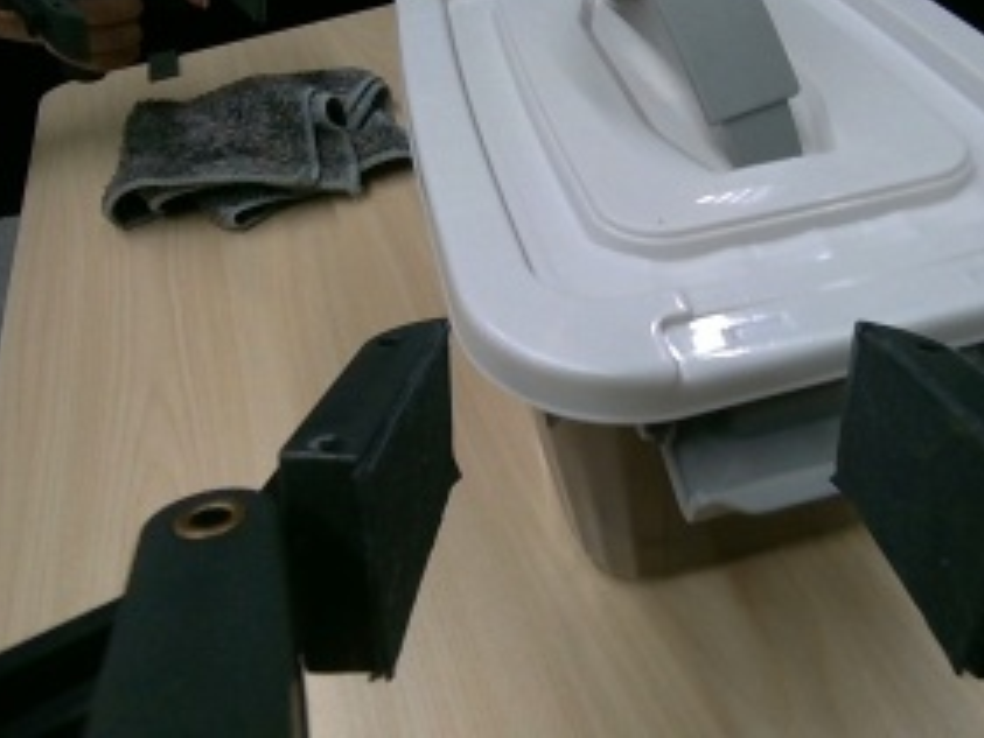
Input: What's the span of the grey cloth at (271, 141) along its longest direction? Answer in centimetres.
Output: 15.5 cm
Input: How far back from the lens is the grey cloth at (271, 141)? Answer in centimetres.
Output: 42.1 cm
